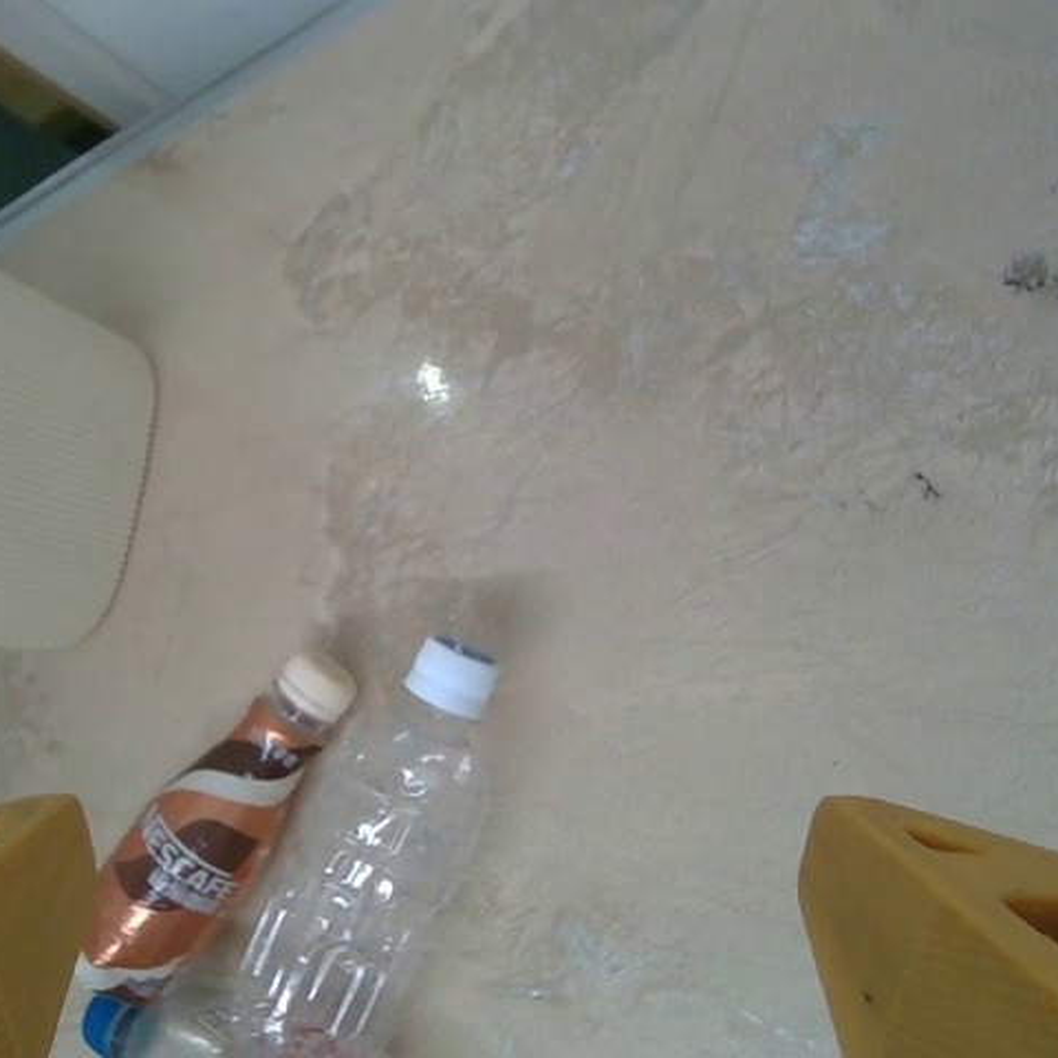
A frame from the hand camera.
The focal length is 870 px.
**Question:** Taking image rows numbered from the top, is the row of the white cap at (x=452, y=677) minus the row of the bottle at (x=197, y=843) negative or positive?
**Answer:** Negative.

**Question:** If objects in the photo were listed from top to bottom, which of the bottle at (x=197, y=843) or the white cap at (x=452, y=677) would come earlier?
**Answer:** The white cap.

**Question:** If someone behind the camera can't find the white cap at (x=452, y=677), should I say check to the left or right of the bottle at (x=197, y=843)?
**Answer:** Right.

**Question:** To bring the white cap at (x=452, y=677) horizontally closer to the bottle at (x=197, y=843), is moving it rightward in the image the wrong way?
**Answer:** Yes.

